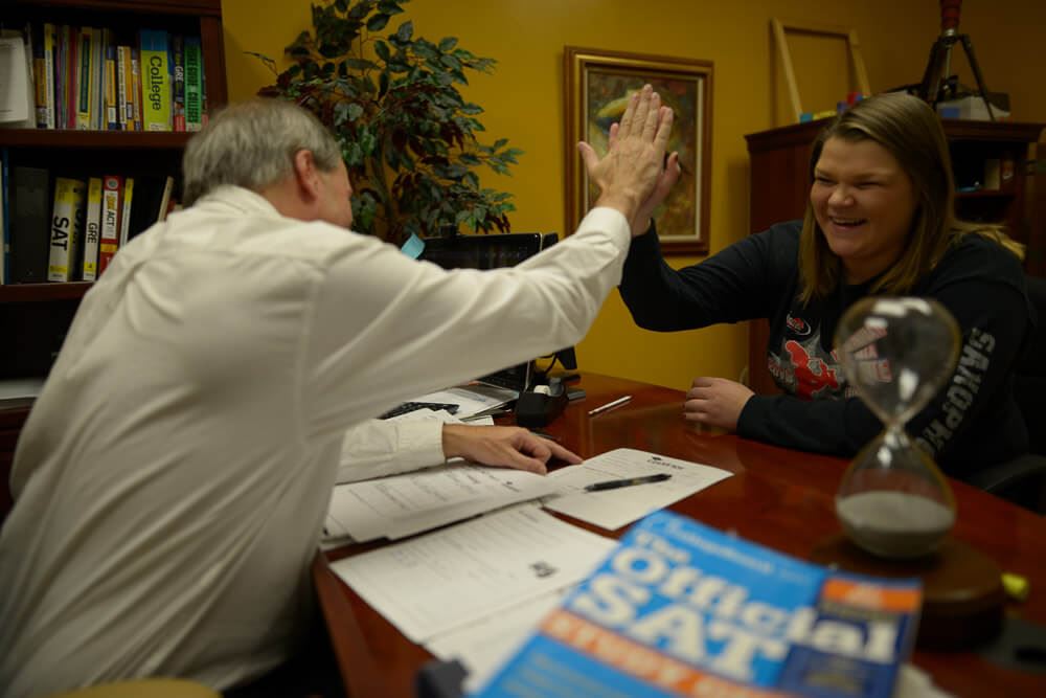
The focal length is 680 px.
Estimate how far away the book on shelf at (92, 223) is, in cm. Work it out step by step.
Edges: (94, 178), (89, 282)
Real size ≈ 31.1 cm
Size in the image = √((94 - 89)² + (282 - 178)²) = 104 px
Depth = focal length × real size / size in the image = 680 × 31.1 / 104 = 203.3 cm
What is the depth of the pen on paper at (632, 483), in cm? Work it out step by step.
Edges: (582, 489), (671, 476)
Real size ≈ 13.5 cm
Size in the image = √((671 - 582)² + (489 - 476)²) = 90 px
Depth = focal length × real size / size in the image = 680 × 13.5 / 90 = 102.0 cm
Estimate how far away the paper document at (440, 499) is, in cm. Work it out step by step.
Edges: (323, 525), (550, 481)
Real size ≈ 33.7 cm
Size in the image = √((550 - 323)² + (525 - 481)²) = 231 px
Depth = focal length × real size / size in the image = 680 × 33.7 / 231 = 99.2 cm
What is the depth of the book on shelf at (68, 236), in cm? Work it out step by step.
Edges: (70, 178), (60, 282)
Real size ≈ 31.0 cm
Size in the image = √((70 - 60)² + (282 - 178)²) = 104 px
Depth = focal length × real size / size in the image = 680 × 31.0 / 104 = 202.7 cm
